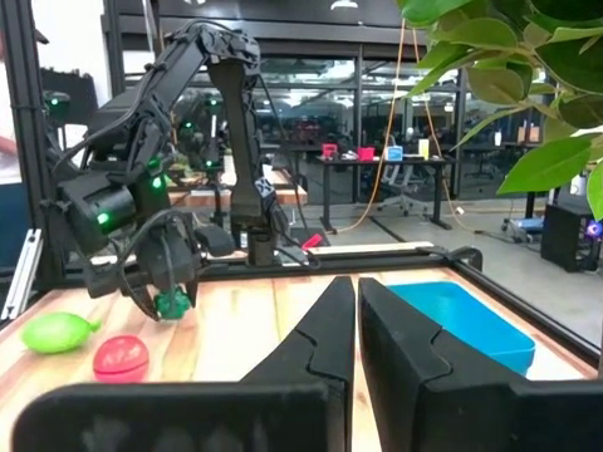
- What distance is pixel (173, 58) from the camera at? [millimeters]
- approximately 517 millimetres
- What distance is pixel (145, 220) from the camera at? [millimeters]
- approximately 491 millimetres
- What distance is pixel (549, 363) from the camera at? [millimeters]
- approximately 465 millimetres
